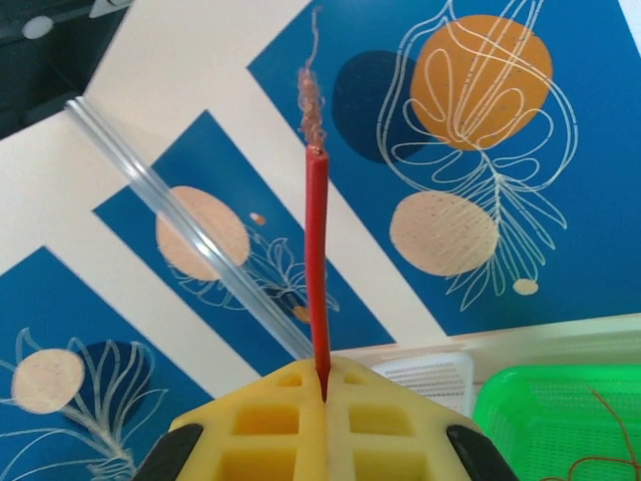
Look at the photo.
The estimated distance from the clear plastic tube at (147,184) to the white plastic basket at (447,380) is 75 cm.
